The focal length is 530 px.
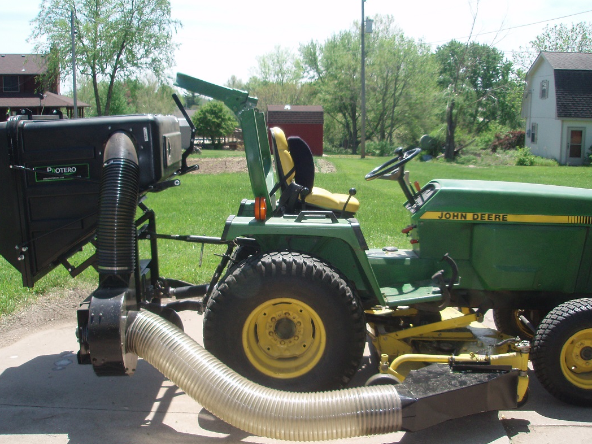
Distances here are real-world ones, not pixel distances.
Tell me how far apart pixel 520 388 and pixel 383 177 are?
1774 millimetres

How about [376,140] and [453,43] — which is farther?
[453,43]

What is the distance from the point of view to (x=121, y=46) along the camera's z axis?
3140 centimetres

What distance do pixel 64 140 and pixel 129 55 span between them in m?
31.1

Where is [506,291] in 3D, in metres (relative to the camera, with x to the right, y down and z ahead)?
(1.49, 0.49, 3.82)

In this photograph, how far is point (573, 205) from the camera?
3.68 m

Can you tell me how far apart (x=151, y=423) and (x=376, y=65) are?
35403mm

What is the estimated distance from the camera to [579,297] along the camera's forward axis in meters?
3.81

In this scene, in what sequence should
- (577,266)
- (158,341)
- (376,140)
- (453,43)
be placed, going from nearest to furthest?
(158,341) < (577,266) < (376,140) < (453,43)

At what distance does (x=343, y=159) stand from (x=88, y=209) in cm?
2660

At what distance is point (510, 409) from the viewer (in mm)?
3198

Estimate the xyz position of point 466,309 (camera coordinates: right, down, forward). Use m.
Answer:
(1.22, 0.62, 3.85)

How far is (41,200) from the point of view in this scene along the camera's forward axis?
11.7 feet

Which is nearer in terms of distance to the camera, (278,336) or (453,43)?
(278,336)

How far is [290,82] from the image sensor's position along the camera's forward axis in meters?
50.5

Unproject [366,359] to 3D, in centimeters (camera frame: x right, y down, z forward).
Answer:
(55, 108, 421)

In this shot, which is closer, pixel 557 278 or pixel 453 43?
pixel 557 278

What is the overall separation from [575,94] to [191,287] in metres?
30.9

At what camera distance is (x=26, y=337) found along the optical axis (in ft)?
15.2

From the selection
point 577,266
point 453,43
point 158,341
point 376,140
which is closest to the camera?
point 158,341

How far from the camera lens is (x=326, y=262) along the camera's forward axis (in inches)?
136

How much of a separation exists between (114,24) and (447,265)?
32.0 meters

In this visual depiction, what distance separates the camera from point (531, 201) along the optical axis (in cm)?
366
